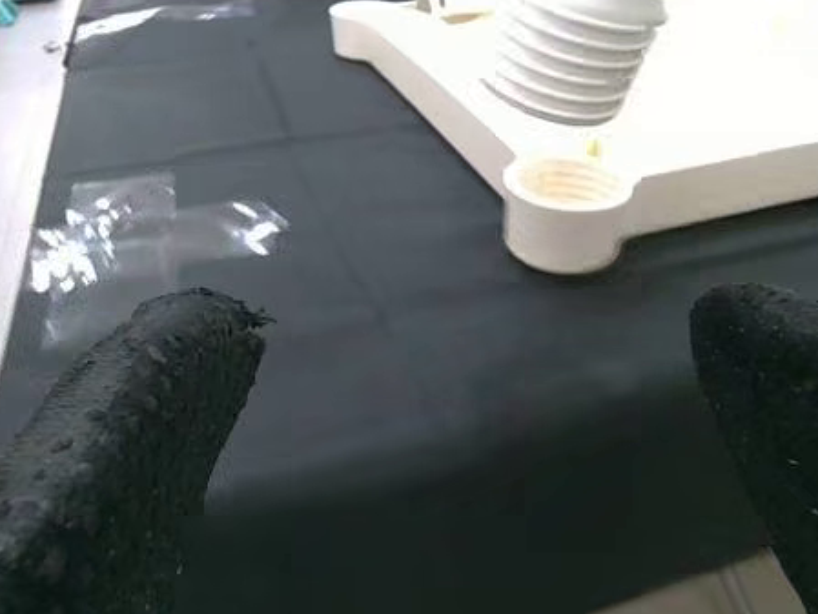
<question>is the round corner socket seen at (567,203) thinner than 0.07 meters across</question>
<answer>yes</answer>
